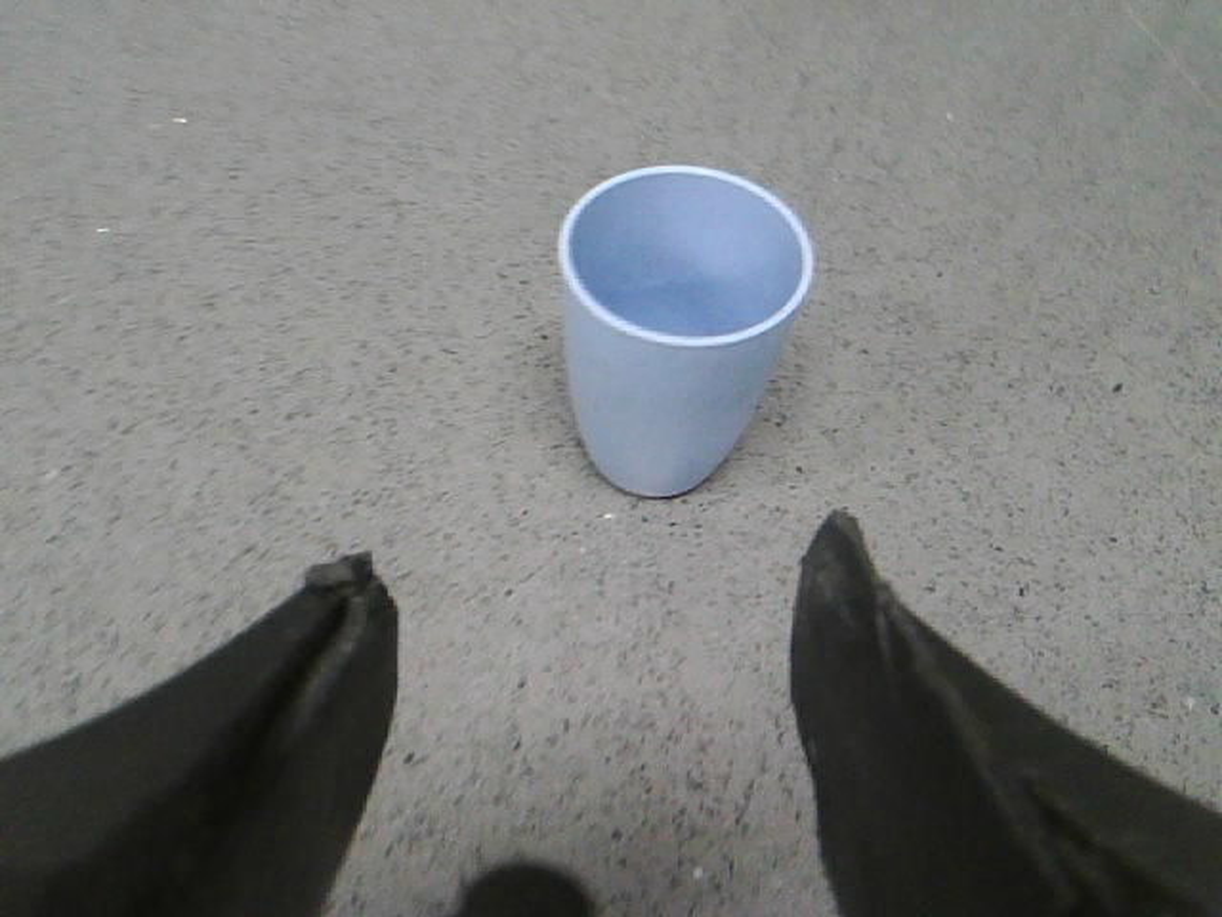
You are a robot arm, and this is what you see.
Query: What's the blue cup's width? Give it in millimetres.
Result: approx. 68 mm
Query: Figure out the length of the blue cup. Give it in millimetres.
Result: approx. 116 mm
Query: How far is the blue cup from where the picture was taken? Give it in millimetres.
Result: approx. 334 mm
